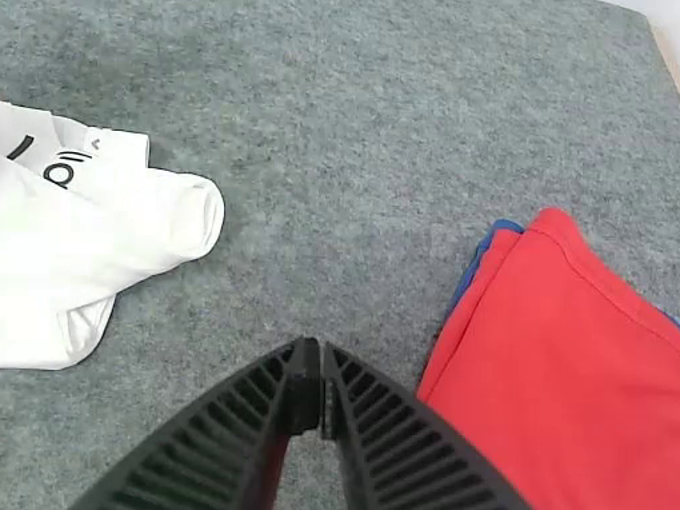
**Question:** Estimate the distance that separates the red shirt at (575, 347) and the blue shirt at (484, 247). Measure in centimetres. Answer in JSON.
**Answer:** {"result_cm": 7.2}

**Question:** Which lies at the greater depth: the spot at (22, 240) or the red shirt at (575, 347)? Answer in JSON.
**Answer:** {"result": "red shirt at (575, 347)"}

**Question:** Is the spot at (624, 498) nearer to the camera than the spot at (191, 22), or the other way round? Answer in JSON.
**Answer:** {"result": "spot at (624, 498)"}

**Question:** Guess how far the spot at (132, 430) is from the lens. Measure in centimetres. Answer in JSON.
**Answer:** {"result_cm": 26.3}

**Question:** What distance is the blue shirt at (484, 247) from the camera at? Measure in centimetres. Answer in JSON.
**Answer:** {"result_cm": 34.4}

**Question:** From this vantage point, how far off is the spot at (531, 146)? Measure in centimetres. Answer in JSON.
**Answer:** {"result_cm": 44.3}

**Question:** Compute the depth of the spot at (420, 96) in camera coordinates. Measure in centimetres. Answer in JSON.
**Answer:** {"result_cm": 43.0}

